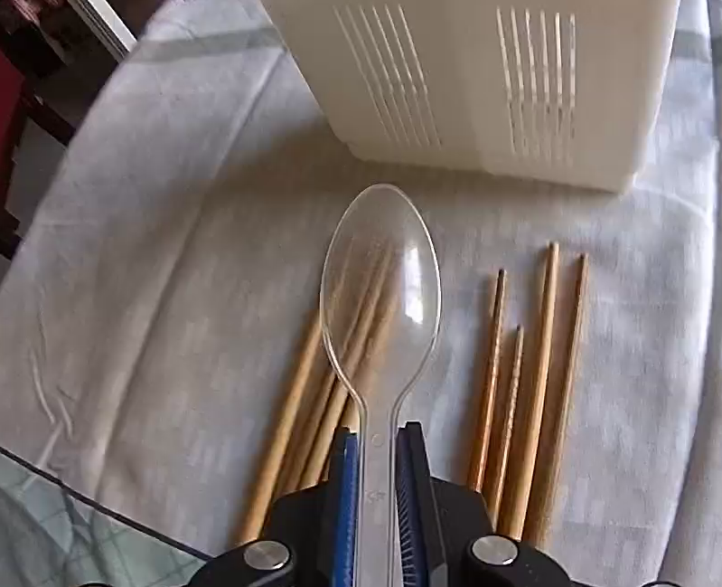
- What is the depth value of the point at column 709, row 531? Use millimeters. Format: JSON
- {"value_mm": 140}
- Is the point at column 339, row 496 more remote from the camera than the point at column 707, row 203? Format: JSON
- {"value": false}
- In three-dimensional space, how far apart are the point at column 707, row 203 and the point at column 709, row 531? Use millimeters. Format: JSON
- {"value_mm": 120}
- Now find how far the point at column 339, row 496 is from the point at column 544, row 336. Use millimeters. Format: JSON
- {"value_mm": 111}
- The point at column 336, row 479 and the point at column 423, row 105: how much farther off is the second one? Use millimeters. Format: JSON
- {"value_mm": 92}
